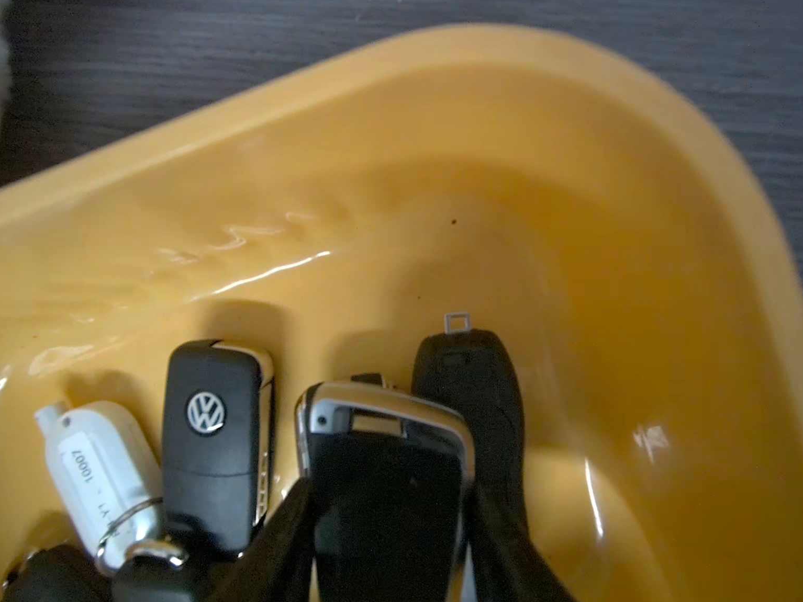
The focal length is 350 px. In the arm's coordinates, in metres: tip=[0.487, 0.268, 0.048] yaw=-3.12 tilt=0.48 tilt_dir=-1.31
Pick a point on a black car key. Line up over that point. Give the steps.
Black car key: pixel (382, 467)
Where the gripper would land: (405, 494)
Offset right in the image ≈ -0.003 m
Offset up in the image ≈ 0.014 m
Image right, in the arm's axes = (cos(yaw), sin(yaw)) = (cos(-3.12), sin(-3.12)) = (-1.000, -0.022)
Image up, in the arm's axes = (-sin(yaw), cos(yaw)) = (0.022, -1.000)
Move = offset right × image right + offset up × image up = -0.003 × (-1.000, -0.022) + 0.014 × (0.022, -1.000) = (0.003, -0.014) m
New position = tip + move = (0.487, 0.268) + (0.003, -0.014) = (0.490, 0.254) m
Distance to move = √(0.003² + (-0.014)²) = 0.014 m
Lined up already (within 0.02 m)? 0.014 < 0.02, so yes
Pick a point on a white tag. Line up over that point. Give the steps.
White tag: pixel (94, 467)
Where the gripper would land: (405, 494)
Offset right in the image ≈ -0.107 m
Offset up in the image ≈ -0.006 m (as if seen from straight overhead; perspective puts the point's pixel above the landing spot)
Image right, in the arm's axes = (cos(yaw), sin(yaw)) = (cos(-3.12), sin(-3.12)) = (-1.000, -0.022)
Image up, in the arm's axes = (-sin(yaw), cos(yaw)) = (0.022, -1.000)
Move = offset right × image right + offset up × image up = -0.107 × (-1.000, -0.022) + (-0.006) × (0.022, -1.000) = (0.107, 0.008) m
New position = tip + move = (0.487, 0.268) + (0.107, 0.008) = (0.594, 0.276) m
Distance to move = √(0.107² + 0.008²) = 0.107 m
Lined up already (within 0.02 m)? 0.107 ≥ 0.02, so no
